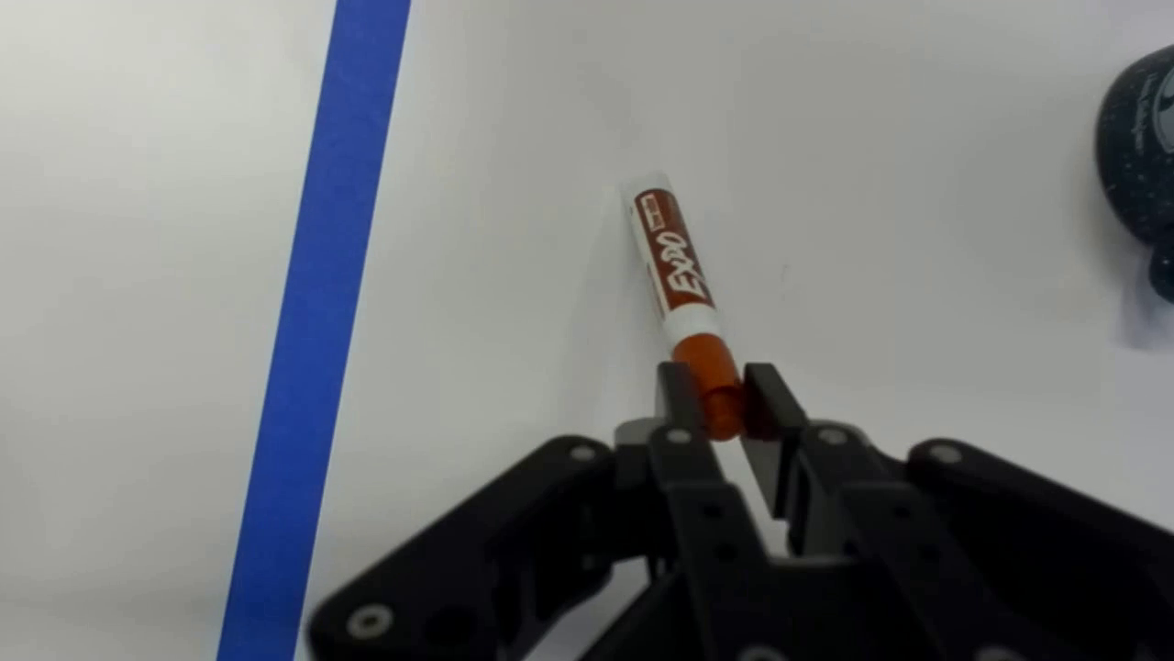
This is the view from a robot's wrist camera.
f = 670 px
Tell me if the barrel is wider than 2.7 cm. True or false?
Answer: False
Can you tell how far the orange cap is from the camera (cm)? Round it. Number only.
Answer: 18
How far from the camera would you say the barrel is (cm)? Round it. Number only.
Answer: 21
